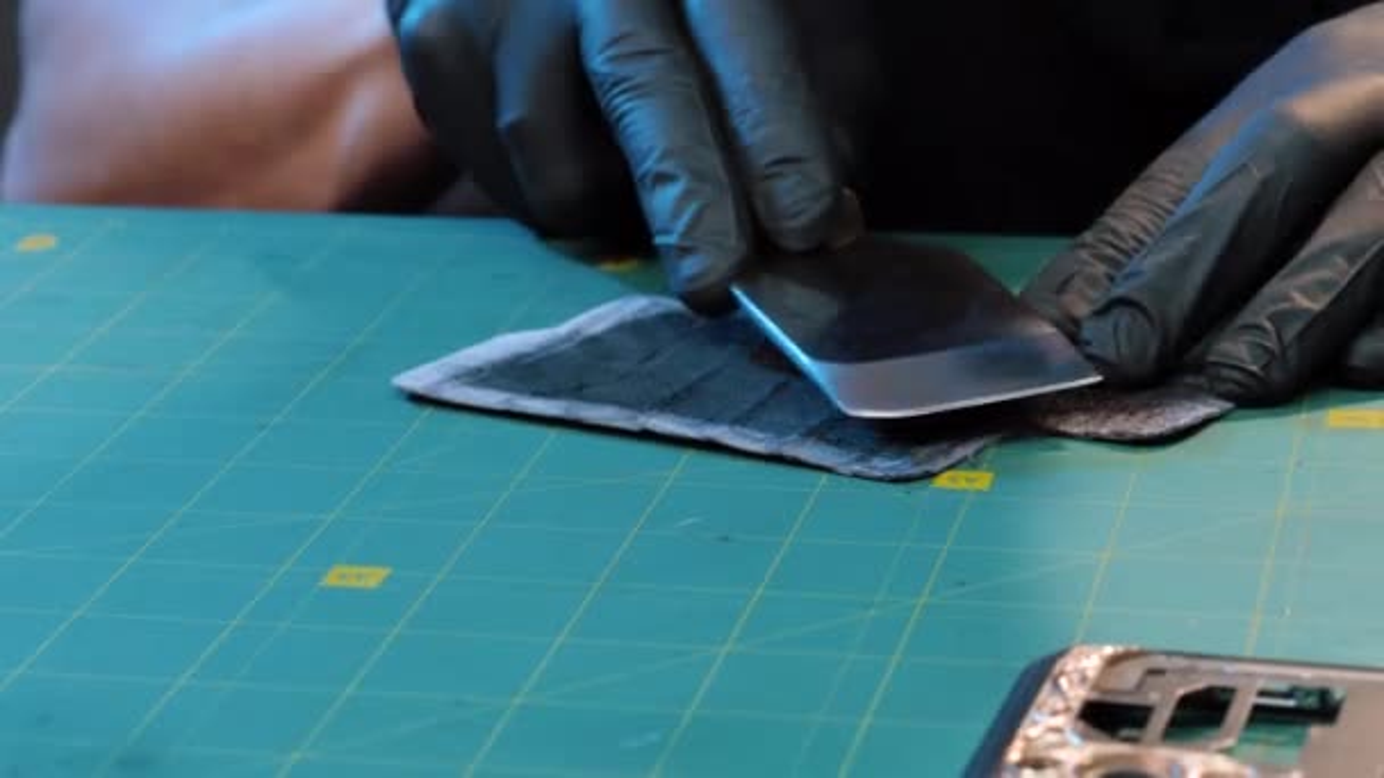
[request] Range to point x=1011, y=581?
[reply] 0.503 m from the camera.
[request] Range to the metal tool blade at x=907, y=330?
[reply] 0.556 m from the camera.
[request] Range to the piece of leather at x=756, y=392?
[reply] 0.570 m from the camera.
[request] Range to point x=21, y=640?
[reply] 0.509 m from the camera.
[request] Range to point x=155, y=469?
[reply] 0.562 m from the camera.
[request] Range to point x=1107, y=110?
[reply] 0.660 m from the camera.
